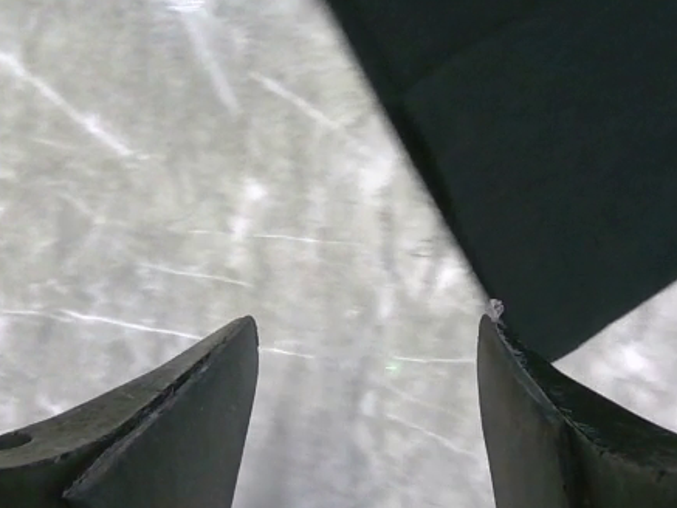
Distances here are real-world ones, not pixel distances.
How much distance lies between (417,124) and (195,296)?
0.101m

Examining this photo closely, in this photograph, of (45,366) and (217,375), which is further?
(45,366)

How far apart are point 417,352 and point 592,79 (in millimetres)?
121

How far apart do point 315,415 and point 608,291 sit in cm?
12.3

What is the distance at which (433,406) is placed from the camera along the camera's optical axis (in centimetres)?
23.6

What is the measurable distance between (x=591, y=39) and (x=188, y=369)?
186 millimetres

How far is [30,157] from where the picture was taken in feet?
0.703

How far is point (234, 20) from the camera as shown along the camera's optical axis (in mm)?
211

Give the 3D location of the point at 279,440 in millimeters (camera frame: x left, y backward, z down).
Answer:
(22, -234, 71)

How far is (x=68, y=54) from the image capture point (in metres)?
0.210

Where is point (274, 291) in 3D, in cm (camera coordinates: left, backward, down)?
(2.3, -22.5, 1.4)

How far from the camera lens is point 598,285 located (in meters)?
0.230

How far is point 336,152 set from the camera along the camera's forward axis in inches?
8.65

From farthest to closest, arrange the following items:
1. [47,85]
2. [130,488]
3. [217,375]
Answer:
1. [47,85]
2. [217,375]
3. [130,488]

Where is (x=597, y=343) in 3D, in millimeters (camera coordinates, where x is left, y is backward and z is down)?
(-104, -237, 36)

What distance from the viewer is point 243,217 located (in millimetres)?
221

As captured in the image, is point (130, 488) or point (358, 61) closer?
point (130, 488)

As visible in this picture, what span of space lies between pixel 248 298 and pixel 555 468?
0.161m

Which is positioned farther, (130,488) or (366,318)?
(366,318)

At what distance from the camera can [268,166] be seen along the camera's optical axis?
219 mm

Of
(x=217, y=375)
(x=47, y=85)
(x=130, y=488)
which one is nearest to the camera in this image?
(x=130, y=488)

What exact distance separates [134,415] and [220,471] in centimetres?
3.6

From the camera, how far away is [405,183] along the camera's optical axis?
223 millimetres
